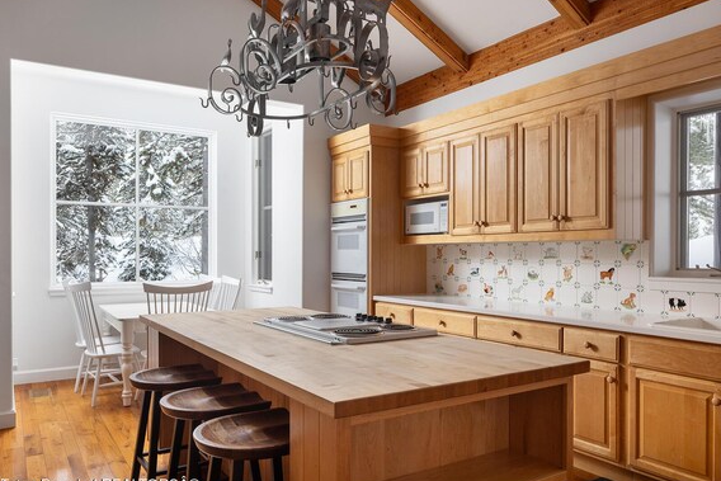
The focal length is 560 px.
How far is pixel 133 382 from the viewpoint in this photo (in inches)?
101

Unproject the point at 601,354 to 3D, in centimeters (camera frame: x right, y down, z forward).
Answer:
(122, 58, 283)

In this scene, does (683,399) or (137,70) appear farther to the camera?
(137,70)

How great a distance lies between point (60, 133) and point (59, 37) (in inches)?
63.6

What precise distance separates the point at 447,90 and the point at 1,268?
358 centimetres

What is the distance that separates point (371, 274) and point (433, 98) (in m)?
1.62

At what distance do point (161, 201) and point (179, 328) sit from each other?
12.1 feet

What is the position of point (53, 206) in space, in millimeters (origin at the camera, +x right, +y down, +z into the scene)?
(-2906, -325, 5233)

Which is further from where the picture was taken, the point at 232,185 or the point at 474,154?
the point at 232,185

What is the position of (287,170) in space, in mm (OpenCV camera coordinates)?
(-693, -662, 5256)

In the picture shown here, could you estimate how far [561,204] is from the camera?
329 cm

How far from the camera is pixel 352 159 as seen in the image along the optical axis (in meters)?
4.78

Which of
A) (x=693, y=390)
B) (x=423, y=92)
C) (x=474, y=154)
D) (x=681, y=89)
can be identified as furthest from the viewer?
(x=423, y=92)

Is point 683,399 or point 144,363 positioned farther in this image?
point 144,363

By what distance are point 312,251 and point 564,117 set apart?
2520 mm

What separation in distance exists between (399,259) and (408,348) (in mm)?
2665

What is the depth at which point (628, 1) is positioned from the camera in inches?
128

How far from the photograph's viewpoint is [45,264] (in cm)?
513

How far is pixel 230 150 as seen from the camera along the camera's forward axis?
20.2ft

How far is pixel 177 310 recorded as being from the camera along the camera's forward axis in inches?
178

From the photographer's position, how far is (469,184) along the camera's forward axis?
397cm

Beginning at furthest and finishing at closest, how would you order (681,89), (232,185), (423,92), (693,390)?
(232,185) → (423,92) → (681,89) → (693,390)

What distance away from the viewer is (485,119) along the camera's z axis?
3835 mm
